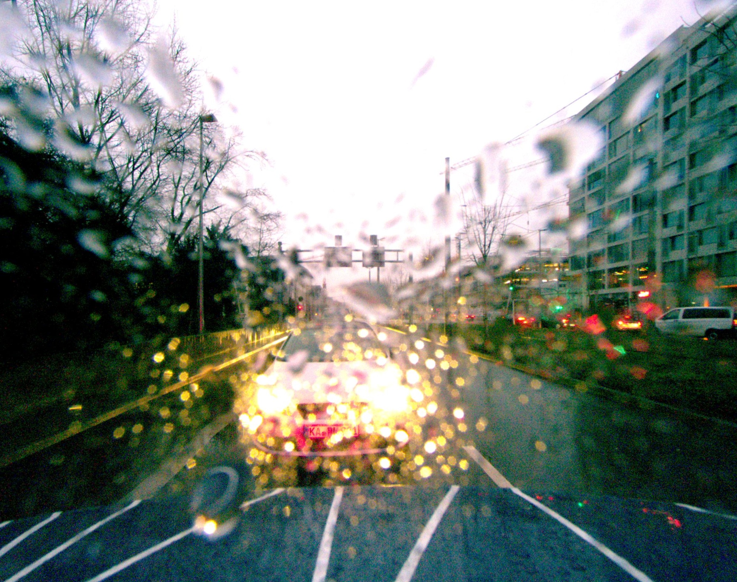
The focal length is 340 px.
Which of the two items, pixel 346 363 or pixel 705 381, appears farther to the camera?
pixel 705 381

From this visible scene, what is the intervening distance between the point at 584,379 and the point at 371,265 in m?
22.7

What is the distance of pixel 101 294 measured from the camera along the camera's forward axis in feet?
24.8

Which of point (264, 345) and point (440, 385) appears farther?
point (264, 345)

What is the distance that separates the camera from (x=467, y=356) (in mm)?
12152

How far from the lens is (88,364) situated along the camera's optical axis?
567 centimetres

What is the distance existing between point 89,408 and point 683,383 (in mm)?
11330

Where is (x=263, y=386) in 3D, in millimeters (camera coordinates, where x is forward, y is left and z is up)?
(7584, 2483, -2232)

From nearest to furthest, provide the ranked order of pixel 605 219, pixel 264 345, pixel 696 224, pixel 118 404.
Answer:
1. pixel 118 404
2. pixel 264 345
3. pixel 696 224
4. pixel 605 219

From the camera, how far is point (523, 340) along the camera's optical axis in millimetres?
16878

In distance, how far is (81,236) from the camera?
8997mm

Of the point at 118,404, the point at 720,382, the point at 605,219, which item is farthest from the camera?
the point at 605,219

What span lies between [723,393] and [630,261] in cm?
5316

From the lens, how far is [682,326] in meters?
20.4

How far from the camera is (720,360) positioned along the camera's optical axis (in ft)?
33.8

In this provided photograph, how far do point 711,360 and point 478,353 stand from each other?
20.2ft

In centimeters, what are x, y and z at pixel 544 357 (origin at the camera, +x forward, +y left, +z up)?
(1110, -549, -214)

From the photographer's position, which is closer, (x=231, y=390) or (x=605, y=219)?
(x=231, y=390)

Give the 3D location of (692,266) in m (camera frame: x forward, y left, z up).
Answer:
(40.33, -34.89, 2.43)

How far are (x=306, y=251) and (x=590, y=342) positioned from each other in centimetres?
2063

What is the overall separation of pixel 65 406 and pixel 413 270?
26001 millimetres

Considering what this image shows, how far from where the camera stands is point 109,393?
6153mm

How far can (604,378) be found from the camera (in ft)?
24.5
